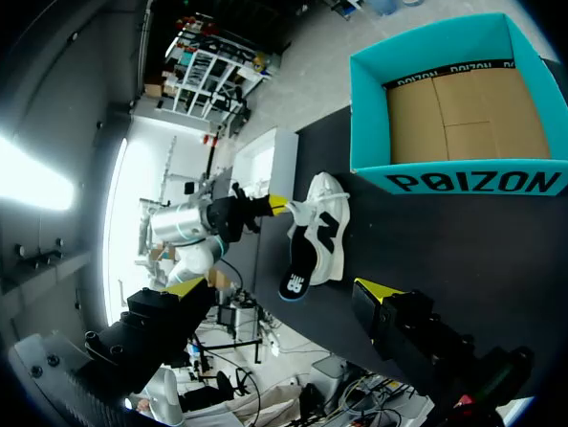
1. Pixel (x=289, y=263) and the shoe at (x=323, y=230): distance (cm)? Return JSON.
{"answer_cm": 25}
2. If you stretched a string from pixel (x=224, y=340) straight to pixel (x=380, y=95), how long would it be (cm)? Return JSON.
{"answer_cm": 344}
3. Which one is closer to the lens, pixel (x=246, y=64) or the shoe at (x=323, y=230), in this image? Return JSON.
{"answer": "shoe at (x=323, y=230)"}
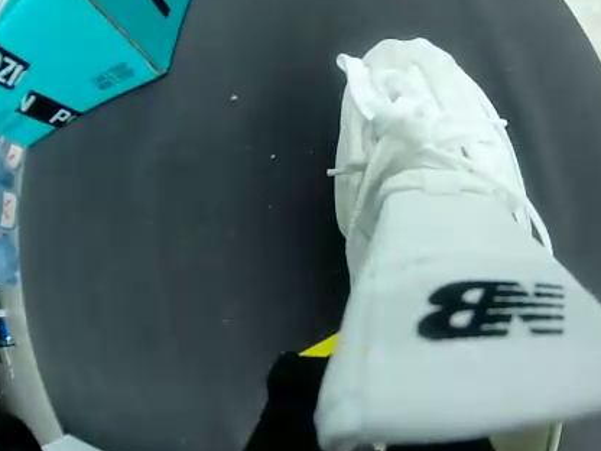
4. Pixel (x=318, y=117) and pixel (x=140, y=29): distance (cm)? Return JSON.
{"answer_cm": 17}
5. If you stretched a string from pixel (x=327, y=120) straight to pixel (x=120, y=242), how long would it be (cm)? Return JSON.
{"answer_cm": 19}
